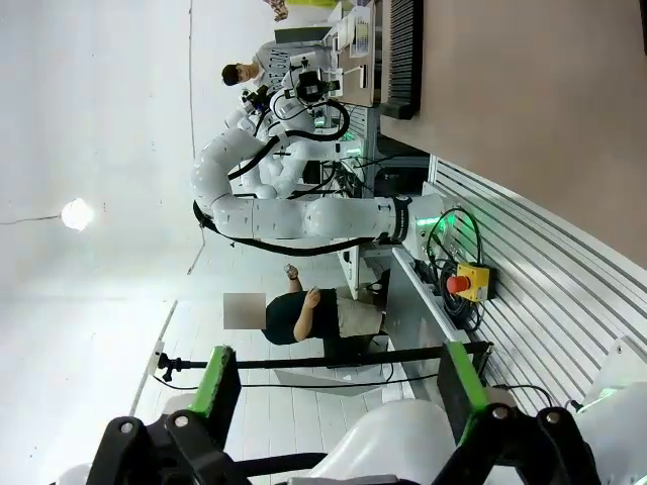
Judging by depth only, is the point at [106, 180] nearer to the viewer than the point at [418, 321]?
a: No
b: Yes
a
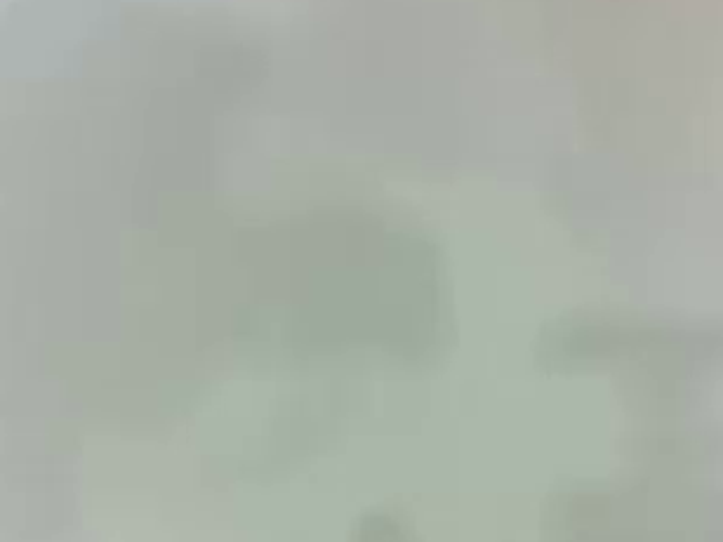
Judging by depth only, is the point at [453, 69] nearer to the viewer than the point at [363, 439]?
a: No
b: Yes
a
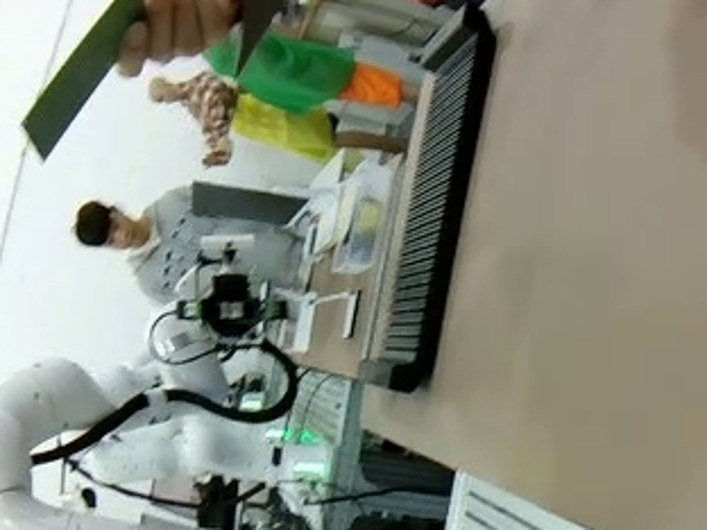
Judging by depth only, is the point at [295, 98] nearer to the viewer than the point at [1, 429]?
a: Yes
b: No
b
